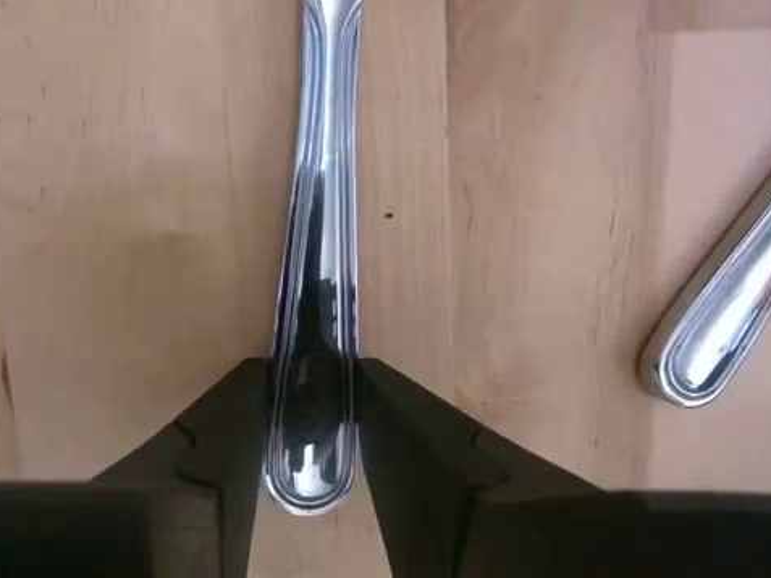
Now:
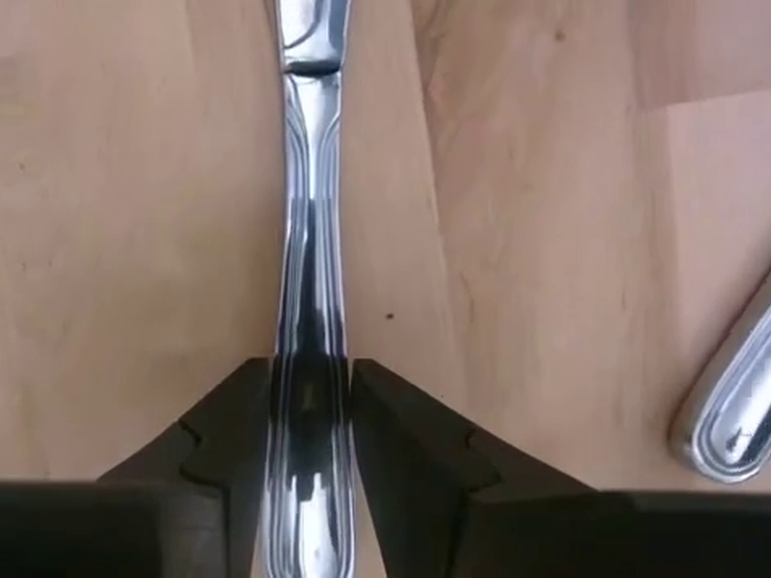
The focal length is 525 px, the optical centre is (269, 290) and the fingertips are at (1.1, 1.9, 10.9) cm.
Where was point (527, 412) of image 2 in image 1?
[512, 330]
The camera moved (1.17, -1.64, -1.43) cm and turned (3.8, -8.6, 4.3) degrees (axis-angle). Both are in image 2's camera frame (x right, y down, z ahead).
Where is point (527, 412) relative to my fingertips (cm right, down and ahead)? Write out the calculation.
In image 1: (512, 330)
Lens distortion: small
With the camera's turn undone = (512, 330) rotated by (-3.8, 8.6, -4.3) degrees = (622, 347)
Shift in x = 622 - 527 = 95 px
Pixels from centre = 622 - 269 = 353 px
Depth = (focal length * move right - pixels from centre * move ahead) / shift = (525 * 1.17 - 353 * (-1.43)) / 95 = (614.25 - (-504.79)) / 95 = 1119.04 / 95 = 11.8 cm
Right of the camera = (x - centre x) * depth / focal length = (527 - 269) * 11.8 / 525 = 5.8 cm
Down from the camera = (y - centre y) * depth / focal length = (412 - 290) * 11.8 / 525 = 2.7 cm
Offset = (right, down, depth) - fingertips = (5.8, 2.7, 11.8) - (1.1, 1.9, 10.9) = (4.7, 0.8, 0.9) cm
Would the fingertips close on that exact spot? maybe
